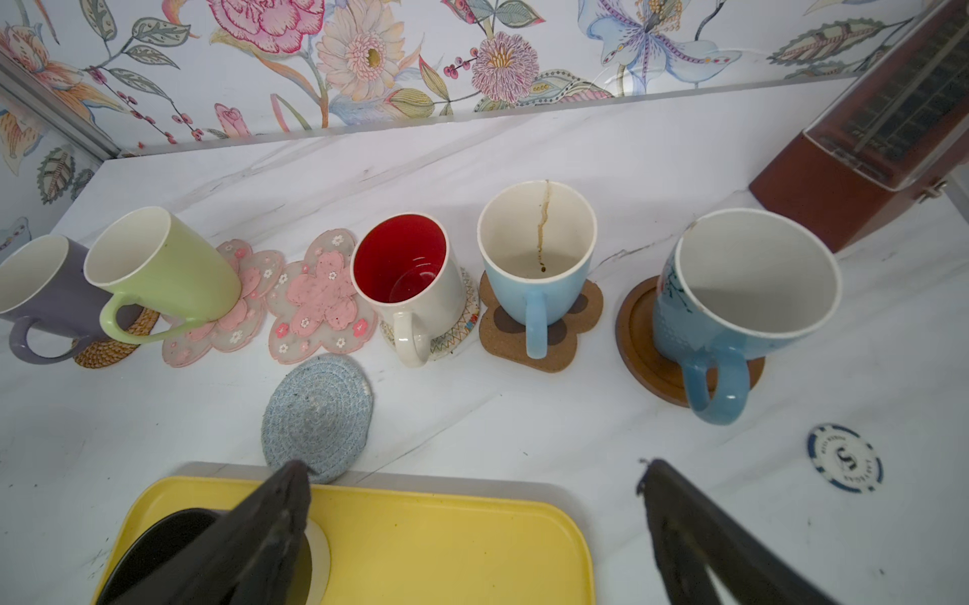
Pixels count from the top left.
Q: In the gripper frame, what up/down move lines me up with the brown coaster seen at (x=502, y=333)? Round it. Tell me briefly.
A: It's 9cm down.
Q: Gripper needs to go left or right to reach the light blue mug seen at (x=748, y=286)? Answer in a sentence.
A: To reach the light blue mug seen at (x=748, y=286), the hand has to go right.
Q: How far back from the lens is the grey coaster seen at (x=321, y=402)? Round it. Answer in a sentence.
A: The image puts the grey coaster seen at (x=321, y=402) at a depth of 32cm.
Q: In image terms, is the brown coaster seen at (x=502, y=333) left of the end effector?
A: No
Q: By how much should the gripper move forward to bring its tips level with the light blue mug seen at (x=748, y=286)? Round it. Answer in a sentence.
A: To be level with the light blue mug seen at (x=748, y=286), the gripper must still advance 15cm.
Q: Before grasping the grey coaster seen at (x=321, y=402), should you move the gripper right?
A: No
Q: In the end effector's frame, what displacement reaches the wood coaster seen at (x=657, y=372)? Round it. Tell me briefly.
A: Go 15cm to the right, 10cm down and 15cm forward.
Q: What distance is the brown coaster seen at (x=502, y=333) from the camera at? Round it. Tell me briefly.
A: The brown coaster seen at (x=502, y=333) sits 32cm from the camera.
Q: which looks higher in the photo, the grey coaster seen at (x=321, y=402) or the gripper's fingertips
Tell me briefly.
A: In the photo, the grey coaster seen at (x=321, y=402) appears higher than the gripper's fingertips.
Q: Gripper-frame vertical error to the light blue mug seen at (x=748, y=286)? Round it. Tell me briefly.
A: It's 2cm down in the gripper's frame.
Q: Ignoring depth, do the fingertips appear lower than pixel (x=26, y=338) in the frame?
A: Yes.
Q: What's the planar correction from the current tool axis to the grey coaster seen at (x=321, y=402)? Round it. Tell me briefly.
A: Move 14cm to the left and 15cm down.
